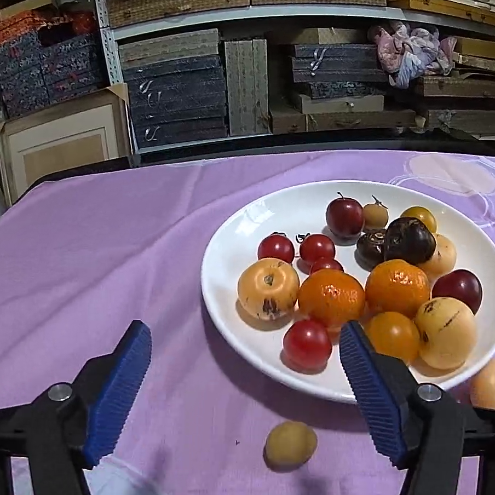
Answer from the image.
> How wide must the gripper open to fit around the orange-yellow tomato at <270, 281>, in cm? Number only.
4.2
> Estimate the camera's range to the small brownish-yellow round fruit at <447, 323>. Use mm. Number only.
168
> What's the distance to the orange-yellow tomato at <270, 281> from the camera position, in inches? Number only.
9.1
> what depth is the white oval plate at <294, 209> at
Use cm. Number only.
34.5
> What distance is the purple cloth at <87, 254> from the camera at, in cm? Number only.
35.9
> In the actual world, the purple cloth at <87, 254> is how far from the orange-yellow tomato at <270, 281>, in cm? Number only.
23.8
